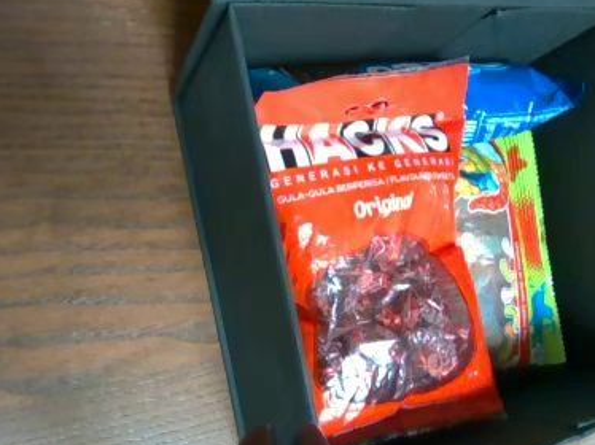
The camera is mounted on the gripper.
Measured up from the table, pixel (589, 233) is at 1.6 in.
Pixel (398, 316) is 2.1 in above the table.
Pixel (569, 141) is 1.6 in above the table.
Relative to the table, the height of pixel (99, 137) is 0.0 in.
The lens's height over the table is 9.1 in.
